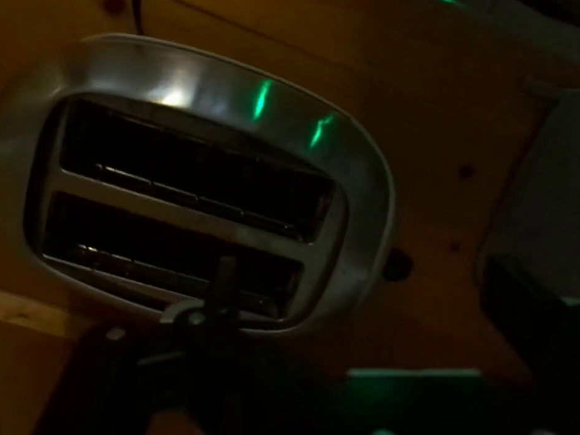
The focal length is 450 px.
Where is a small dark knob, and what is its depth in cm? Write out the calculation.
Position in the image: (398, 266)
Edge pixels: (393, 281), (404, 251)
Size in pixels = sqrt((404 - 393)^2 + (281 - 251)^2) = 32 px
Actual size: about 2.1 cm
Distance = focal length * actual size / size in pixels = 450 * 2.1 / 32 = 29.5 cm
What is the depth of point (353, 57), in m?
0.392
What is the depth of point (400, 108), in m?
0.406
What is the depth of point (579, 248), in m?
0.453
